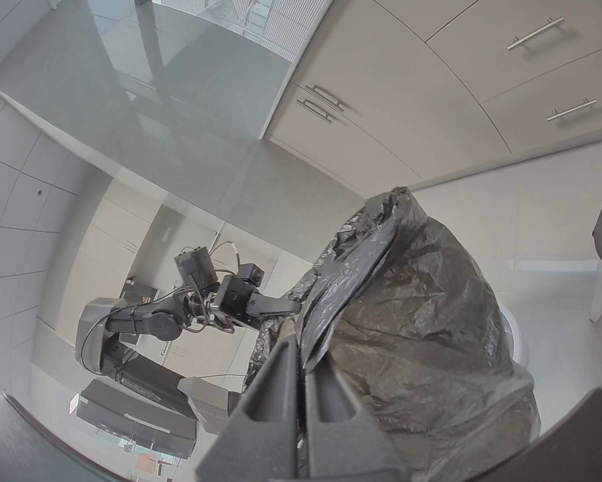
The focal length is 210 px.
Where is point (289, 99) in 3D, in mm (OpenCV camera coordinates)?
(-39, -517, 695)

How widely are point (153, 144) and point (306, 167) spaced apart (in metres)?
0.757

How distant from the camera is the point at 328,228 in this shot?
1119 millimetres

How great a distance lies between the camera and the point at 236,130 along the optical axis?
3.096ft

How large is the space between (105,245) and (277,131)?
2469 millimetres

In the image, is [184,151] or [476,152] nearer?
[476,152]

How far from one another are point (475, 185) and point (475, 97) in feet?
1.401

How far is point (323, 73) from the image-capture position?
537 mm

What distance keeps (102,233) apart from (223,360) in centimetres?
206.2

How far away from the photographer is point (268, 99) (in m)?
0.989

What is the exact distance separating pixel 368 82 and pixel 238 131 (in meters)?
0.673

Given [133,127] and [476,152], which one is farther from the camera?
[133,127]

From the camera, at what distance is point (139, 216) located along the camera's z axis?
2137mm

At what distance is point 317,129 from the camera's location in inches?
31.37

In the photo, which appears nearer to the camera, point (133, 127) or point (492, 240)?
point (492, 240)

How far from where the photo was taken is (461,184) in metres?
0.759

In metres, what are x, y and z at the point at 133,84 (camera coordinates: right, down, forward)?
(-0.838, -0.762, 0.729)

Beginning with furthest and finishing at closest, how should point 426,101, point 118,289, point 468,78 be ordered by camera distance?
point 118,289, point 426,101, point 468,78

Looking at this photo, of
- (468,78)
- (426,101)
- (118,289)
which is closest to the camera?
(468,78)

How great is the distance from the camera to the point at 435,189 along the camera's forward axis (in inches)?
35.36

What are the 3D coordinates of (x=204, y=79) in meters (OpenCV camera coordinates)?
(-0.492, -0.808, 0.860)

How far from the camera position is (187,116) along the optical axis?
0.850m

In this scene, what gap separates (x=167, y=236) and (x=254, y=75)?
222.3 cm
